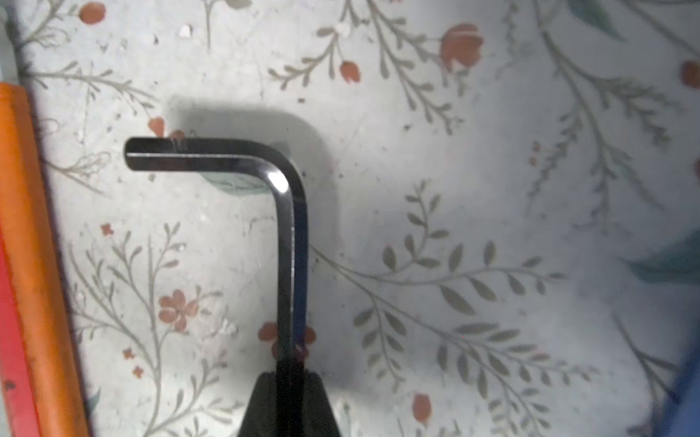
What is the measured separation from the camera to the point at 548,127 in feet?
0.333

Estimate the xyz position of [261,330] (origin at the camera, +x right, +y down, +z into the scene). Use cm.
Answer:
(-2.9, 3.3, 10.0)

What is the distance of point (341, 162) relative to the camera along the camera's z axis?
95 mm

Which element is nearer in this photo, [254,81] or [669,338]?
[254,81]

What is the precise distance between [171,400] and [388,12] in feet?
0.430

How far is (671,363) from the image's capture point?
0.389 ft

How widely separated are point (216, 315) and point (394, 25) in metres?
0.096

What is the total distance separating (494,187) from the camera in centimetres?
10.2

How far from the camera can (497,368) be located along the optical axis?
112 mm

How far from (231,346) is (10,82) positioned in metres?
0.099

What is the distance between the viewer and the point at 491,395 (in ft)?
0.372

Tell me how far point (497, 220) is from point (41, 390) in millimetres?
145

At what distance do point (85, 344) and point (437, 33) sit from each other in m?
0.141

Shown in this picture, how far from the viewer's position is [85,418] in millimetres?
97

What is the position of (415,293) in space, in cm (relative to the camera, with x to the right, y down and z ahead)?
(1.9, 2.1, 10.5)

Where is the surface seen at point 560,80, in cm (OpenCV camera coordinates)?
(5.6, -3.6, 10.0)

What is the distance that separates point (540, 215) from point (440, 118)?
0.040 m

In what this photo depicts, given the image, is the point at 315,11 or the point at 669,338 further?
the point at 669,338

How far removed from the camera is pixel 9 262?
7.7 cm

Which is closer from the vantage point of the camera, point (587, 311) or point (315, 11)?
point (315, 11)

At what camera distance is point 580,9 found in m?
0.097
